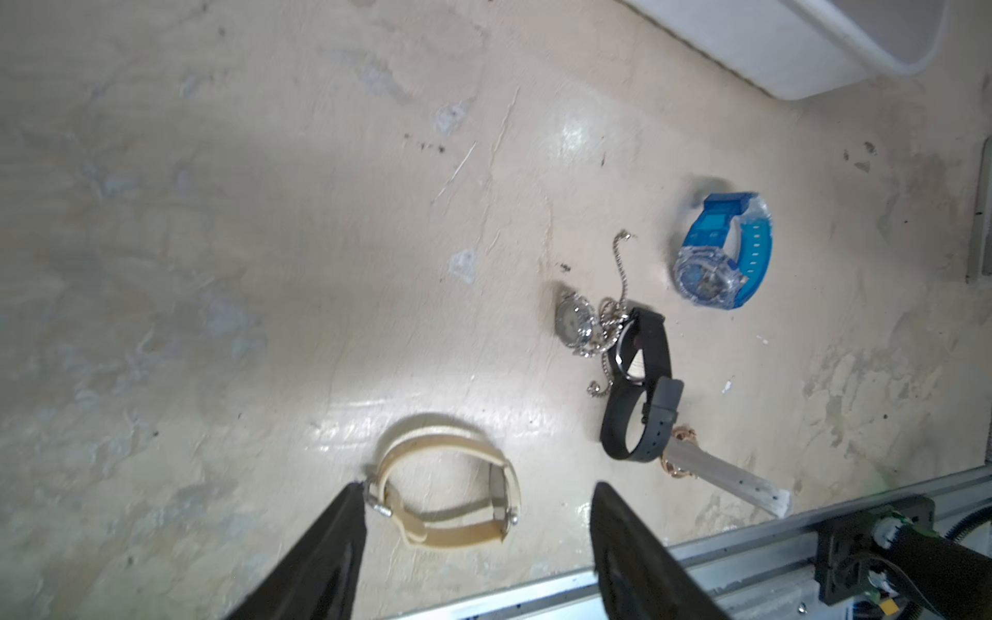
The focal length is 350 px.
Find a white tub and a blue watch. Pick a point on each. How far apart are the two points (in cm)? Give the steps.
White tub: at (804, 48), depth ≈ 19.0 cm
Blue watch: at (718, 280), depth ≈ 20.8 cm
Offset in the image plane ≈ 12.3 cm
Depth offset = 20.8 - 19.0 = 1.8 cm
Straight-line distance = sqrt(offset in the image plane^2 + depth offset^2) = sqrt(12.3^2 + 1.8^2) = 12.4 cm
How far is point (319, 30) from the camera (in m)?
0.154
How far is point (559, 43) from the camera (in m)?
0.195
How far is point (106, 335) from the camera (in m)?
0.135
